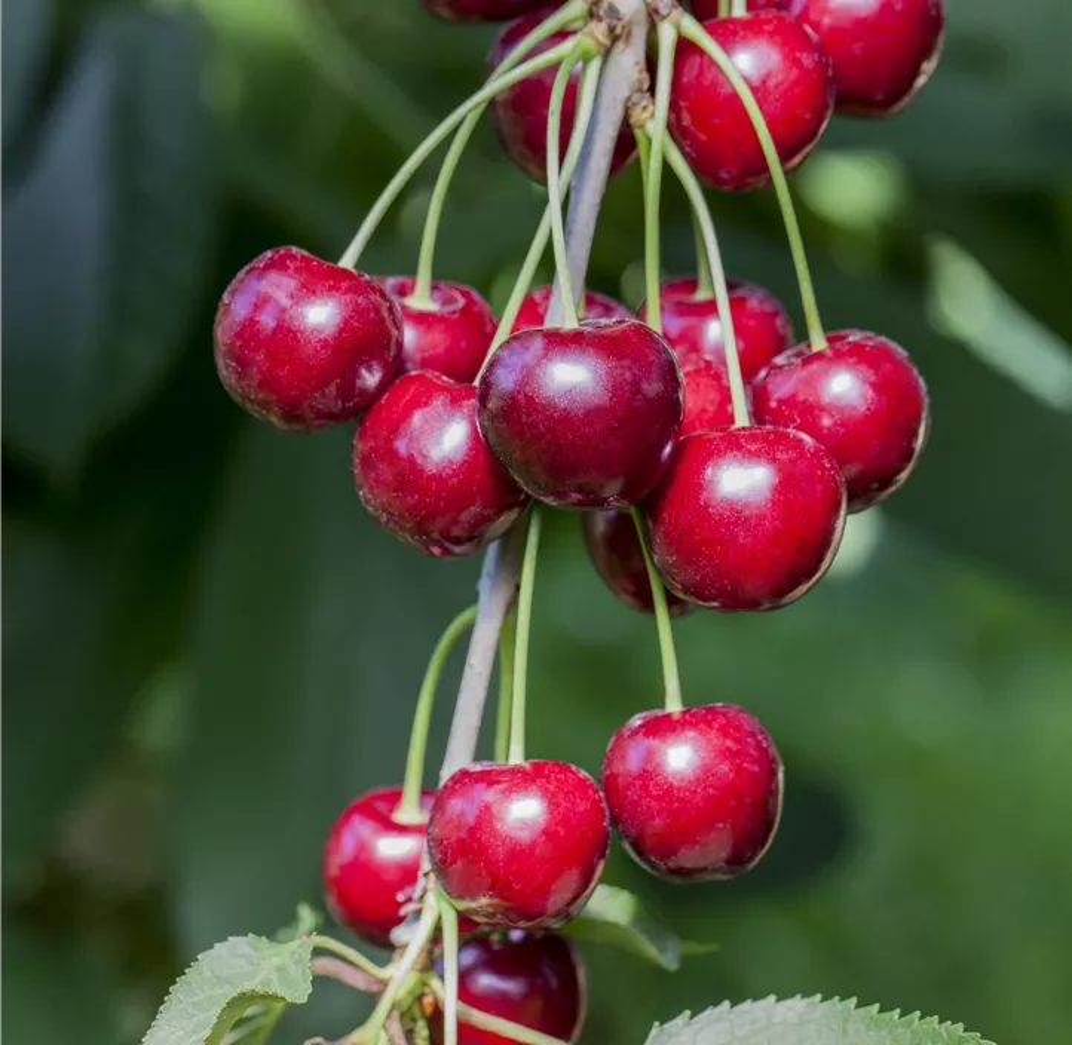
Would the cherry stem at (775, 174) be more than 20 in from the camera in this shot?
No.
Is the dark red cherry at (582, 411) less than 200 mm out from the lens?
No.
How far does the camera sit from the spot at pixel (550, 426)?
26.6 cm.
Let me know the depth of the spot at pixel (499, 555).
29.8 cm.
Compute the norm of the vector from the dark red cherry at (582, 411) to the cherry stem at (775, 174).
4.9 cm.
